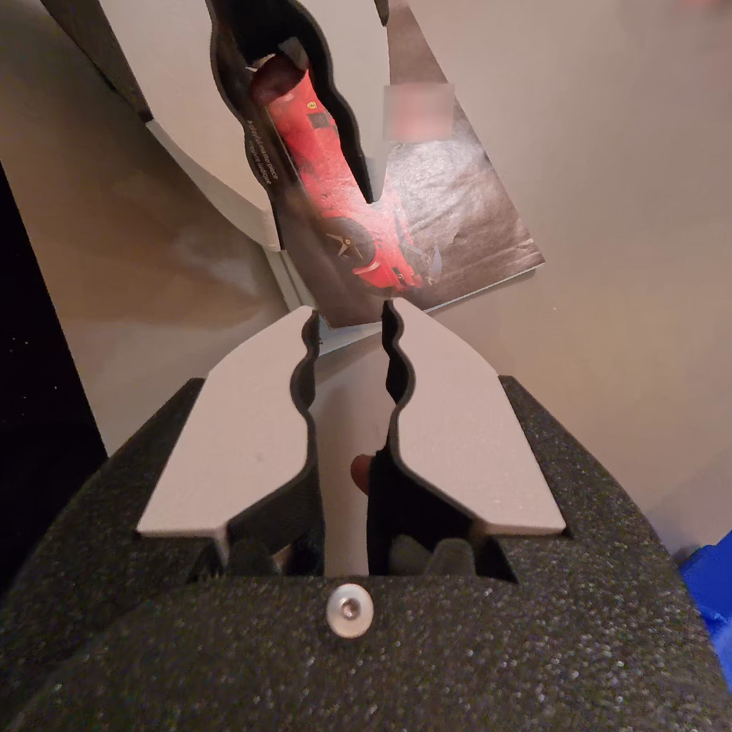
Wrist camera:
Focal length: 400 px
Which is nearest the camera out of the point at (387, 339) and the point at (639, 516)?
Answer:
point at (639, 516)
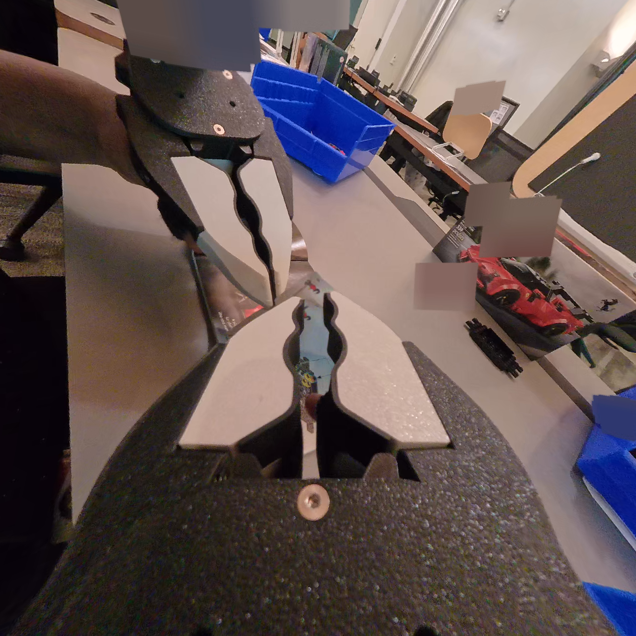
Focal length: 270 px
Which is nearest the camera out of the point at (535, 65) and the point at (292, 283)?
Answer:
point at (292, 283)
